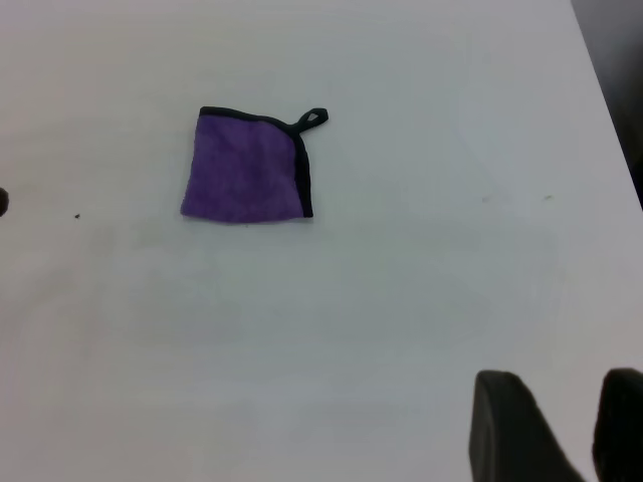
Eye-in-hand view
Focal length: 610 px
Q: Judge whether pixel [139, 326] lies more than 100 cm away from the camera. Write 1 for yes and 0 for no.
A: 0
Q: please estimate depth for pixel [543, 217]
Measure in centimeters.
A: 56.4 cm
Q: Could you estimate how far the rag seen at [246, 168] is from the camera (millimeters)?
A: 581 mm
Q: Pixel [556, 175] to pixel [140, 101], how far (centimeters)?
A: 41.9 cm
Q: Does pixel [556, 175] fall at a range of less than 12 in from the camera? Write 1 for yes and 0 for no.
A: 0
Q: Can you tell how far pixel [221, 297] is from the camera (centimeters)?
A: 51.7 cm
